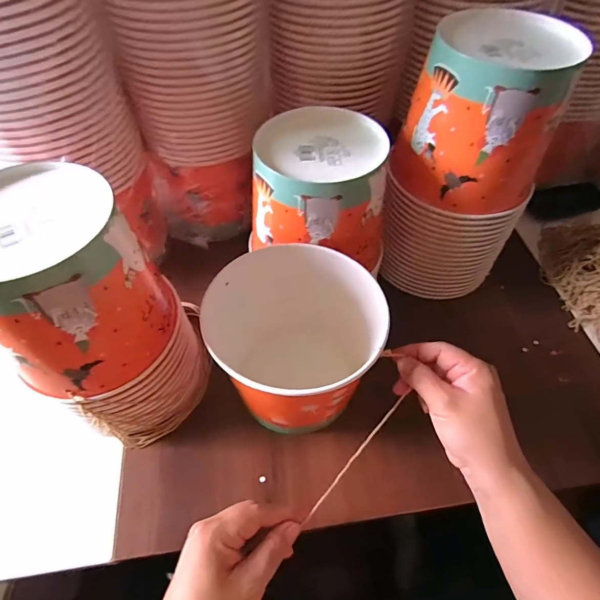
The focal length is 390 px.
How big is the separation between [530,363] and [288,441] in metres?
0.316

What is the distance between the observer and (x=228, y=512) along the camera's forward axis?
0.279 m

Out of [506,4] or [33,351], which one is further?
[506,4]

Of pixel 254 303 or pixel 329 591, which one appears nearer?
pixel 254 303

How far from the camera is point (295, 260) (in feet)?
1.280

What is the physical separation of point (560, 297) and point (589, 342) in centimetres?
7.0

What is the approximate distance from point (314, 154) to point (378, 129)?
72 mm

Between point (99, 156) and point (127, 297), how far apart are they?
0.195 meters

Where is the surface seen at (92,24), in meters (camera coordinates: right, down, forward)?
(-0.187, -0.245, 0.370)

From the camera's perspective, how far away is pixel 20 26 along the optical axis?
0.336 meters

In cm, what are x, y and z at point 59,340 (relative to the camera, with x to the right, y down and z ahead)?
(-18.0, 3.1, 28.7)

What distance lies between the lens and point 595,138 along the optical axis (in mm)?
590

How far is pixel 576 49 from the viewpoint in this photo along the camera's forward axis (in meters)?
0.361

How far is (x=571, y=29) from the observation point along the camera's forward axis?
376 millimetres

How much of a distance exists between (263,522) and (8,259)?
0.858 ft

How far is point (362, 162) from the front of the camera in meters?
0.380

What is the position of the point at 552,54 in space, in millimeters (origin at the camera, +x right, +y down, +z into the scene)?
(221, -213, 365)

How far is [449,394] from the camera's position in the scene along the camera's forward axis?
0.305m

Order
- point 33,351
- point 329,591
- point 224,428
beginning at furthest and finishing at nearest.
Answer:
point 329,591, point 224,428, point 33,351

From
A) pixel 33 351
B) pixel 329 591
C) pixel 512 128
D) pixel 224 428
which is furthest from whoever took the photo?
pixel 329 591

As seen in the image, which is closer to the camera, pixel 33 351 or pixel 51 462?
pixel 33 351

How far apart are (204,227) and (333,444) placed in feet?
1.194

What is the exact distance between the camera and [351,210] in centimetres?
38.5
